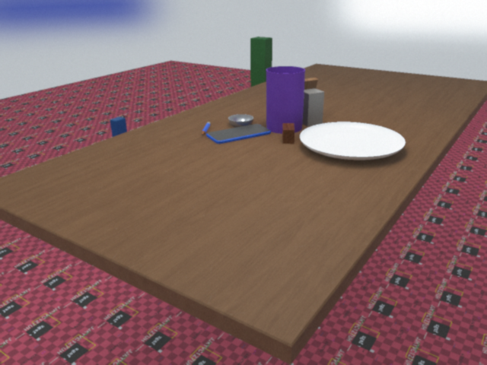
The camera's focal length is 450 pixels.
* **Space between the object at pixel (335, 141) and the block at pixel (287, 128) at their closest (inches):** 0.5 inches
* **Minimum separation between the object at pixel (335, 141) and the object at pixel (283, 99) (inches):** 1.7 inches
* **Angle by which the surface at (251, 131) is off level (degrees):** 2°
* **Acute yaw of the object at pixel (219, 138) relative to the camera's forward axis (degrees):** 62°
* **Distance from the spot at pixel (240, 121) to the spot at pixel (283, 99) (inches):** 6.7 inches
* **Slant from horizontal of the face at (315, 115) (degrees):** 90°
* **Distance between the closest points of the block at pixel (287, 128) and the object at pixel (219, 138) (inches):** 1.3 inches
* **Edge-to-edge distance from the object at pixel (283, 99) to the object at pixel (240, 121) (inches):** 1.5 inches
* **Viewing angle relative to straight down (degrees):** 65°
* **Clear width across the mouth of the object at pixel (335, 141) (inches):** 8.9 inches
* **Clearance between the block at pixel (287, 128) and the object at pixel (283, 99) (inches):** 0.7 inches
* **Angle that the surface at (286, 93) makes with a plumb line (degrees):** 0°
